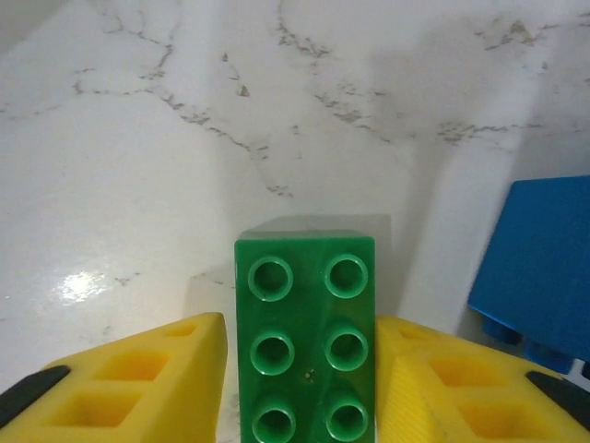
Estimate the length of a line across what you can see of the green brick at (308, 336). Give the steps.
Real size ≈ 3.1 cm
Edge pixels: (238, 336), (373, 336)
Size in pixels = 373 − 238 = 135 px
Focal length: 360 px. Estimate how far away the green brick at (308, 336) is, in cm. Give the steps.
Distance from the camera = focal length × real size / size in pixels = 360 × 3.1 / 135 = 8.3 cm
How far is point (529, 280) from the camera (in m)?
0.084
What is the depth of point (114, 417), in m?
0.060
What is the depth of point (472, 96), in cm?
10.1
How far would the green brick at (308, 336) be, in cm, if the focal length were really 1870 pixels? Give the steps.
Distance from the camera = focal length × real size / size in pixels = 1870 × 3.1 / 135 = 42.9 cm
